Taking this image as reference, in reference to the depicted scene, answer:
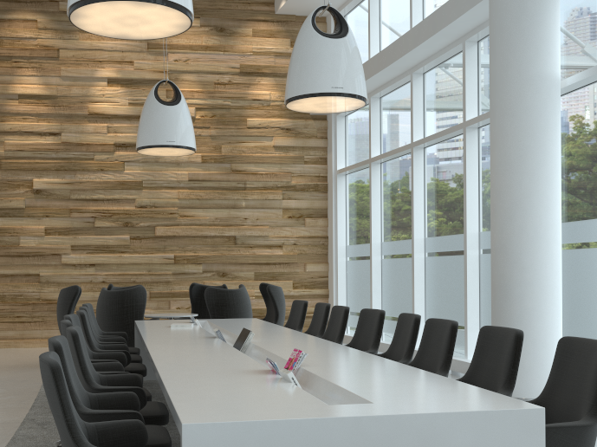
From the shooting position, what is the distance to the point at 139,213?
1391cm

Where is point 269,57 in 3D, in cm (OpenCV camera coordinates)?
(-56, -309, 1461)

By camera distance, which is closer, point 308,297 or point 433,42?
point 433,42

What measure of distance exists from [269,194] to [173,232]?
193cm

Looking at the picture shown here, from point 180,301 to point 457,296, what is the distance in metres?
5.61

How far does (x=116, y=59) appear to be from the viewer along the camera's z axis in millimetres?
14067

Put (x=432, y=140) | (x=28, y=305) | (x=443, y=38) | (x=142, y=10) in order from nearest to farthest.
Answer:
1. (x=142, y=10)
2. (x=443, y=38)
3. (x=432, y=140)
4. (x=28, y=305)

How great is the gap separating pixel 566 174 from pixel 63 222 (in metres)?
8.95

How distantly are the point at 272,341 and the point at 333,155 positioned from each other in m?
8.57

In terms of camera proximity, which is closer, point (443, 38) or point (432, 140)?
point (443, 38)

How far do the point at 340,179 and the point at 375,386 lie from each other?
10791mm

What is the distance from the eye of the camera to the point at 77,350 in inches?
179

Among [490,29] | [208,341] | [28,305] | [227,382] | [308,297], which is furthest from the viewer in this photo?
[308,297]

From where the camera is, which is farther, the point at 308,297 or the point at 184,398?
the point at 308,297

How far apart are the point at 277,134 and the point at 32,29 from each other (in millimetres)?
4796

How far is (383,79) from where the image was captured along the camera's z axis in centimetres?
1216

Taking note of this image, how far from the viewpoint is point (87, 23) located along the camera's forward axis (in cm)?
550

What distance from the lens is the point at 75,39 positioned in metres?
13.9

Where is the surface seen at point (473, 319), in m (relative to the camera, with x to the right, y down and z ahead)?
(2.21, 1.22, 9.79)

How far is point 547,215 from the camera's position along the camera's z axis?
739 centimetres

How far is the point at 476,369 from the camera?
186 inches

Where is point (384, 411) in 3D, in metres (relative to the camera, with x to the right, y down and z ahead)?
(0.35, 0.76, 3.09)

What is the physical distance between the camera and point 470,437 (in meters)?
3.10
